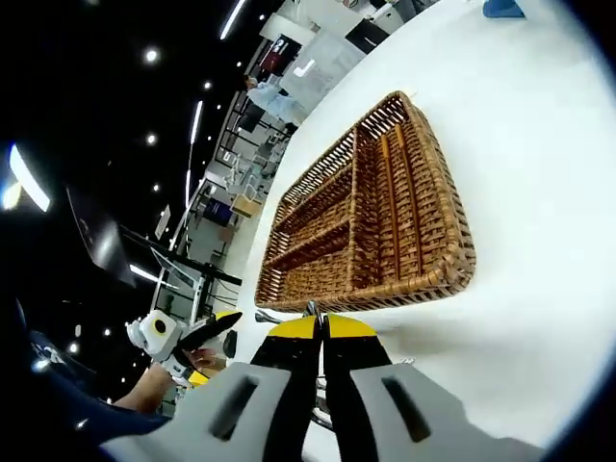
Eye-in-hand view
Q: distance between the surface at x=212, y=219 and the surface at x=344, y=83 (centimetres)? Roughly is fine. 608
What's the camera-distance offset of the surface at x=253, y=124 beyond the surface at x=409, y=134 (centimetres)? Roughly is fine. 336
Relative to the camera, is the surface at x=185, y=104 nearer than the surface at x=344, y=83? no
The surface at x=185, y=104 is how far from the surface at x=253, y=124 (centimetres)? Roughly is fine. 185
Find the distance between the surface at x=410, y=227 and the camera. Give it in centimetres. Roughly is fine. 19
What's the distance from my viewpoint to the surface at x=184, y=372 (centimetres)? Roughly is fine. 19
